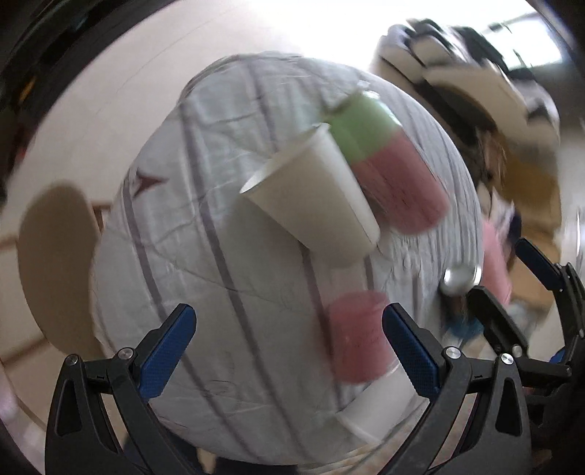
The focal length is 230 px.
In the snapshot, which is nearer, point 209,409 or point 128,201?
point 128,201

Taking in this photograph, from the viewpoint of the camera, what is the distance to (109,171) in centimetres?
68.1

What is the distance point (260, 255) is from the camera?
0.579 ft

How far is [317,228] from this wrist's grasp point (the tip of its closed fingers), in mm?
52

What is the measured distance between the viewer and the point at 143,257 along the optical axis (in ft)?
0.48

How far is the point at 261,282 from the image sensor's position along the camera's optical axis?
17.8cm

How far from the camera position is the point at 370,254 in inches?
8.30

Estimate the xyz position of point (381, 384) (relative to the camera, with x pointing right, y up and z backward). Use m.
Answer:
(0.123, -0.186, -0.230)

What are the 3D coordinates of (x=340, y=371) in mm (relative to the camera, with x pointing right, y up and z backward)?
(51, -126, -187)

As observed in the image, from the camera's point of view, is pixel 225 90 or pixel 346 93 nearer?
pixel 225 90

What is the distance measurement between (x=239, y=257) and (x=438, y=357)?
0.483ft

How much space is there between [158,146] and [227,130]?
59mm

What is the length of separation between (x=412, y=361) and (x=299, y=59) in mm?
266

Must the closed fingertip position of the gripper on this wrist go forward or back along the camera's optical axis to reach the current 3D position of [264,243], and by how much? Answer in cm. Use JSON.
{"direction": "forward", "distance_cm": 4.6}

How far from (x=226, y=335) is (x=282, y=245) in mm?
89

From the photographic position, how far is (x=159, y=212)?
15.1 cm

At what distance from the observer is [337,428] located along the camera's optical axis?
21.9cm

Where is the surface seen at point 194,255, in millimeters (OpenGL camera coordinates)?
(-70, -11, -160)

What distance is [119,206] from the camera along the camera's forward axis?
138 millimetres

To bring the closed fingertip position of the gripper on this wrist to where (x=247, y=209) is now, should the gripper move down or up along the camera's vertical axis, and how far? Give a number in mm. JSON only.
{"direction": "up", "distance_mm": 59}

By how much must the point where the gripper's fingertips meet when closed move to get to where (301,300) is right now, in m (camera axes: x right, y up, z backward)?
(0.013, -0.017, -0.060)

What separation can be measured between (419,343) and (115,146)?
1.08 metres

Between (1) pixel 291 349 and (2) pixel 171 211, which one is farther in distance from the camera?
(1) pixel 291 349

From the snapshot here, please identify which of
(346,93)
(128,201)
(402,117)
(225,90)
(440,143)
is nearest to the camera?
(128,201)

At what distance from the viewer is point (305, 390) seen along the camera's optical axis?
198 mm

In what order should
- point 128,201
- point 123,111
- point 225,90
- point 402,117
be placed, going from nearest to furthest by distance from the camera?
1. point 128,201
2. point 225,90
3. point 402,117
4. point 123,111

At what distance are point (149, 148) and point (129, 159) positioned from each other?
2.678 ft
